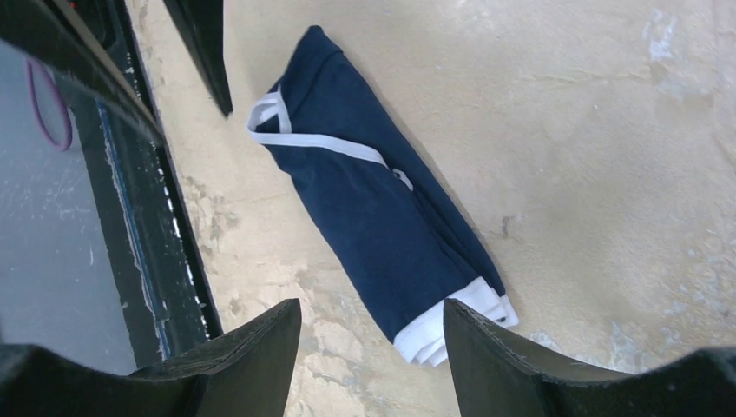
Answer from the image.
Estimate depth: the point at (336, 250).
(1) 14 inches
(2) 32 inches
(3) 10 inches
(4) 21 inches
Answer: (3) 10 inches
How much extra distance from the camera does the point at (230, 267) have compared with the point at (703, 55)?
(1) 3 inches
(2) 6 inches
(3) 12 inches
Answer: (2) 6 inches
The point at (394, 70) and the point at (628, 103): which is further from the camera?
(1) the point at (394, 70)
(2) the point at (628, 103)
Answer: (1) the point at (394, 70)
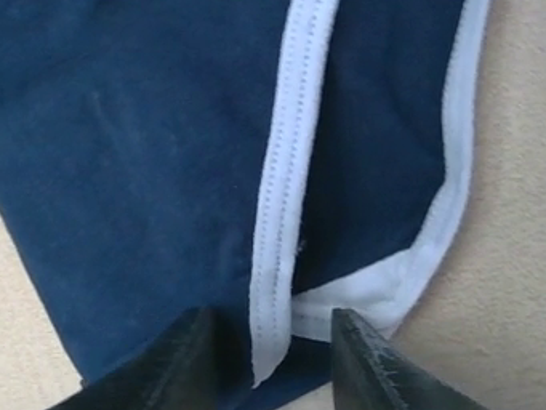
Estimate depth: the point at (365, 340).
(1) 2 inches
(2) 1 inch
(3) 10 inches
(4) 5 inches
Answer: (4) 5 inches
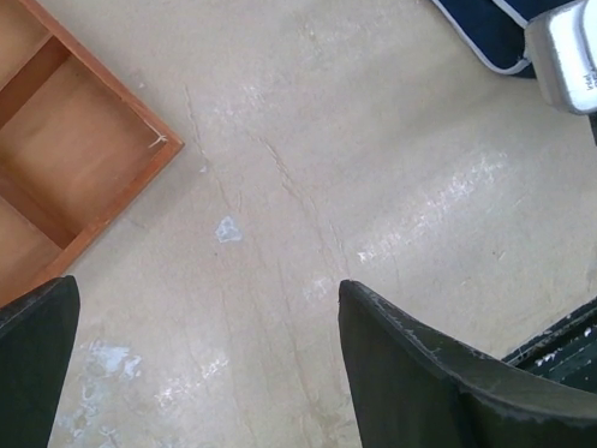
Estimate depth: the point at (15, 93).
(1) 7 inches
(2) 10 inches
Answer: (2) 10 inches
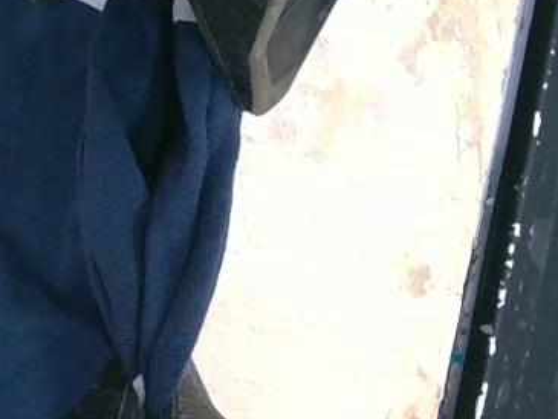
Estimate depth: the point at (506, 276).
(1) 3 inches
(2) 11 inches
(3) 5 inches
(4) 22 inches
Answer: (2) 11 inches
